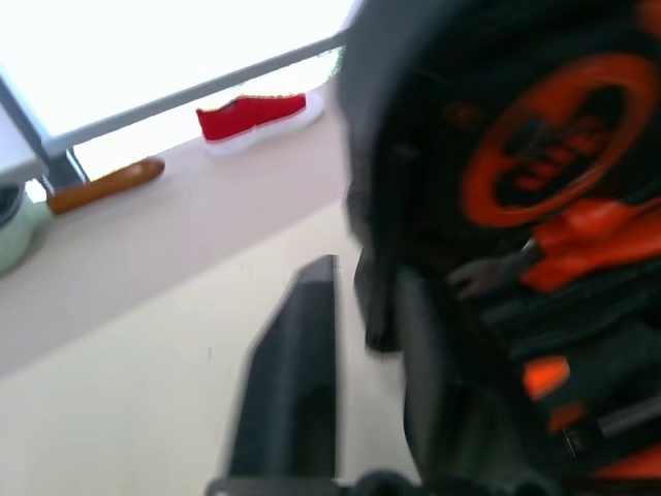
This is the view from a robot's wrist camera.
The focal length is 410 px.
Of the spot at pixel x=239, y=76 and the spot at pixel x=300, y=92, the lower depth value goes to the spot at pixel x=300, y=92.
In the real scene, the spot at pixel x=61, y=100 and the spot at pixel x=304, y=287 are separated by eighty centimetres, point to point.
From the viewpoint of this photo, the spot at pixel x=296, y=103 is fifty-three centimetres away.
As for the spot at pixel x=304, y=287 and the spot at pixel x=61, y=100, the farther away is the spot at pixel x=61, y=100.
